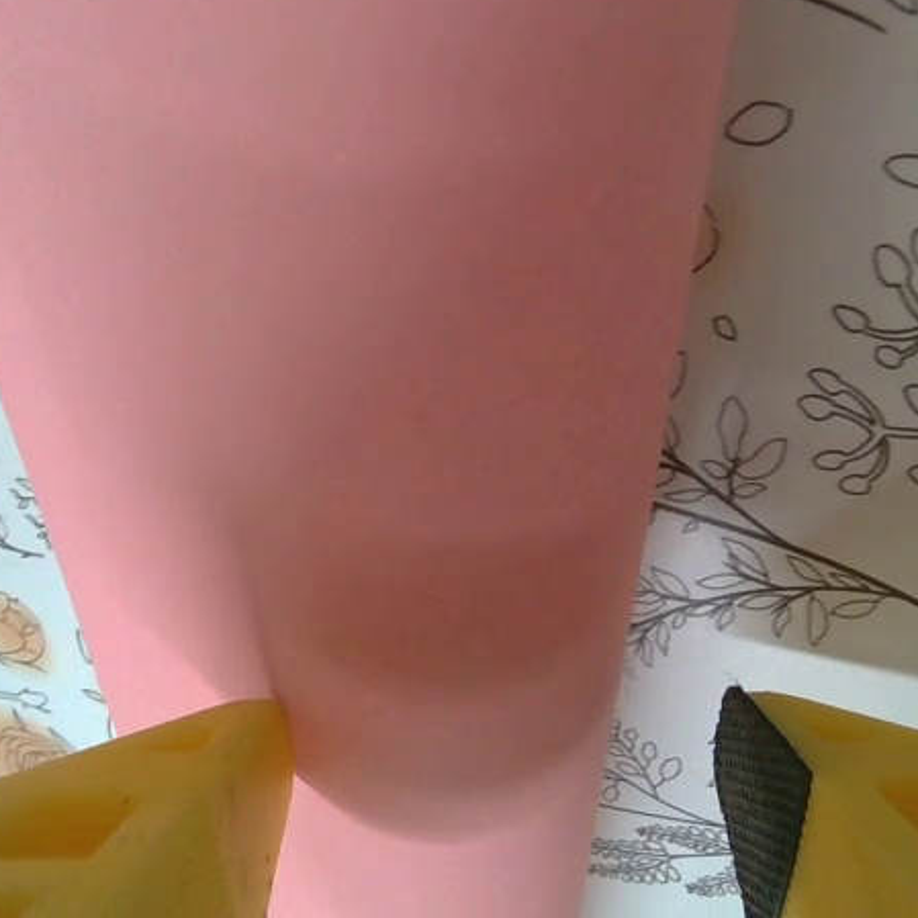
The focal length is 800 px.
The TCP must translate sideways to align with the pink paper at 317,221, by 1.5 cm to the left.
